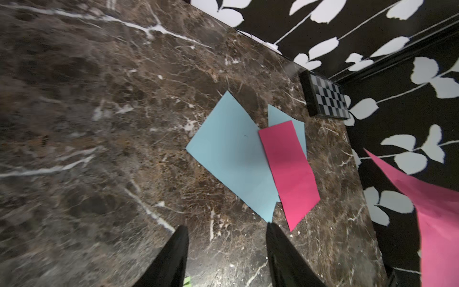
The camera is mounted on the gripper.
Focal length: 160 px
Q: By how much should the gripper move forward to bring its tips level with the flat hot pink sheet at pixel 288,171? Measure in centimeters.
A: 23.9cm
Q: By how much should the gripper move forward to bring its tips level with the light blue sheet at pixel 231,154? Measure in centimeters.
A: 18.7cm
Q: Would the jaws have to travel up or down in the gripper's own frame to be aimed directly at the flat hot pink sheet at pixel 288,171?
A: down
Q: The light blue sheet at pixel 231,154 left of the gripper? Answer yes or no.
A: no
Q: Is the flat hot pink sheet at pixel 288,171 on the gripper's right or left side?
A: right
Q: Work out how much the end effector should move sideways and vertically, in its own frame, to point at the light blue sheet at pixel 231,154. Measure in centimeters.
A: right: 1.1cm, down: 6.7cm
